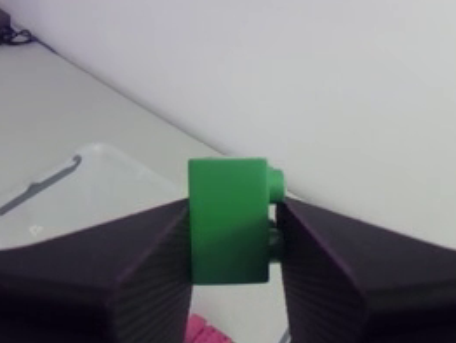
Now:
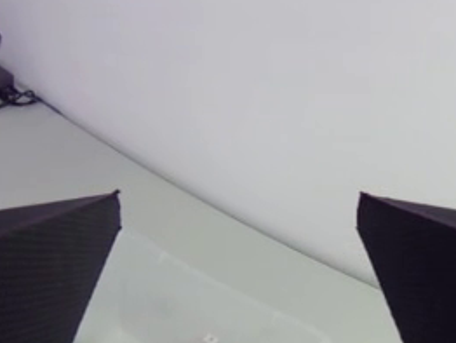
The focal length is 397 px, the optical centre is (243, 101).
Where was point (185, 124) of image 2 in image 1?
[179, 57]
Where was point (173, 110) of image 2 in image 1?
[167, 43]
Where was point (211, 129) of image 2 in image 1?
[205, 62]
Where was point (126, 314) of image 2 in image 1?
hidden
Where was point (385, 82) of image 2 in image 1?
[384, 12]
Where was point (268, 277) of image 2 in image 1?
hidden
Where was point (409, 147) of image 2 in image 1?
[408, 81]
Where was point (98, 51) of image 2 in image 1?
out of view
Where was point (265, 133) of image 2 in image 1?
[260, 65]
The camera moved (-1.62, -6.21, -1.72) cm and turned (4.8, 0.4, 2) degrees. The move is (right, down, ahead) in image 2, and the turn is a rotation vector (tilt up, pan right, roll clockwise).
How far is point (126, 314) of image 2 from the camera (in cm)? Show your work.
Same point in image 1: hidden, so can't triangulate
Estimated depth ≈ 46.3 cm
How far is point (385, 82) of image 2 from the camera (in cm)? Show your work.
Same point in image 1: (384, 12)
Lens distortion: too large to triangulate
Estimated depth ≈ 57.1 cm
